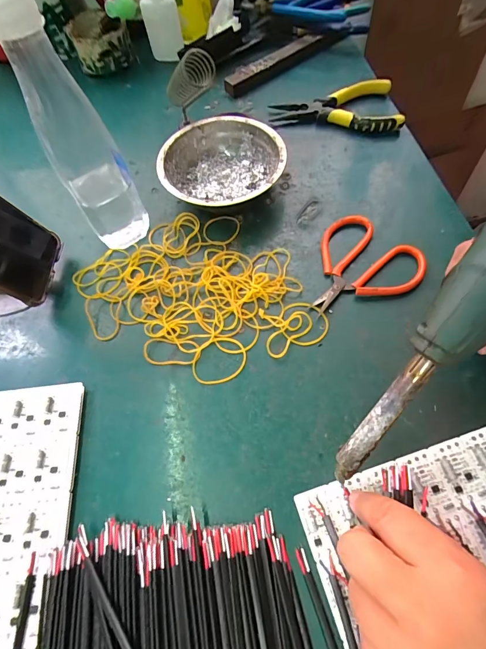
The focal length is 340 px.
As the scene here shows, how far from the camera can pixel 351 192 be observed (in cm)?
35.7

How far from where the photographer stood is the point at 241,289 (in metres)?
0.317

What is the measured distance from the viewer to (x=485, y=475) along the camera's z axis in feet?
0.768

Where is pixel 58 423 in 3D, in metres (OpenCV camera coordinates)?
(-0.142, 0.076, 0.265)

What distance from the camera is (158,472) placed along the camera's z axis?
0.252 metres

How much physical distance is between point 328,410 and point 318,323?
0.074 meters

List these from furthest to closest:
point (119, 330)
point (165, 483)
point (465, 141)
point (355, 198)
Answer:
point (465, 141)
point (355, 198)
point (119, 330)
point (165, 483)

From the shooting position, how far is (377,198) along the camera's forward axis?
1.160 ft

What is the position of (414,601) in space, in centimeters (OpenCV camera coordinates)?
(7.6, 12.3, 15.2)

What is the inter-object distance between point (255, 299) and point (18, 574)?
0.256 metres

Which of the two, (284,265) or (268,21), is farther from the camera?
(268,21)

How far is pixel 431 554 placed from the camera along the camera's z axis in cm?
16.1

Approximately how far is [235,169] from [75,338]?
234 mm

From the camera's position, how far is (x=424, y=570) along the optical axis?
0.157 meters

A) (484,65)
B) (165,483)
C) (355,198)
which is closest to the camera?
(165,483)

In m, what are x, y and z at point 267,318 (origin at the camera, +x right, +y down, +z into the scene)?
(0.022, -0.006, 0.301)

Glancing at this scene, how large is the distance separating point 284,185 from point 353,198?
75 millimetres

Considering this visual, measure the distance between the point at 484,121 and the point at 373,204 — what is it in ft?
1.952

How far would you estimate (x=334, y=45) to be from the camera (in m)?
0.430

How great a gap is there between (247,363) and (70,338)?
0.162 m

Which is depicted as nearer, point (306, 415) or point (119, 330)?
point (306, 415)

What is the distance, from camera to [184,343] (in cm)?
29.7

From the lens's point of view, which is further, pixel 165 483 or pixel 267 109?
pixel 267 109
